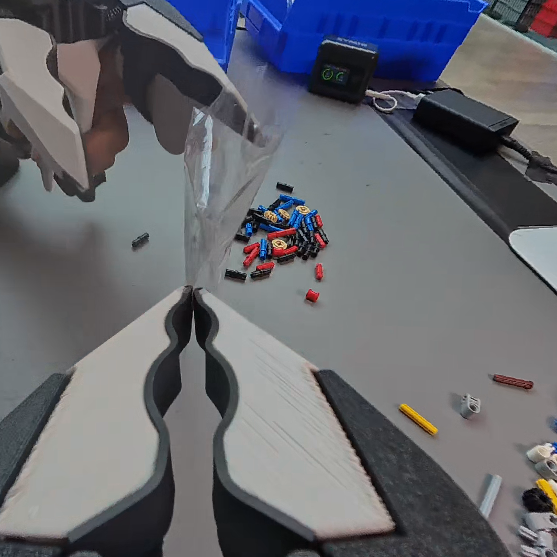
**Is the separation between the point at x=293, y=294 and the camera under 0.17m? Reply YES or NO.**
NO

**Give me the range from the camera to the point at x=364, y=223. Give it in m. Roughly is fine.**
The point at x=364, y=223 sits about 0.42m away.

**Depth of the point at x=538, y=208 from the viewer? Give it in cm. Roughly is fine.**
52cm.

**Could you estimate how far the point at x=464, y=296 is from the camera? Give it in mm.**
It's about 373mm away.

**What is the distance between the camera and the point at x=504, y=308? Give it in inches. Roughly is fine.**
15in or so.

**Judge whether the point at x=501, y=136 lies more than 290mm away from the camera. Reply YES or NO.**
YES

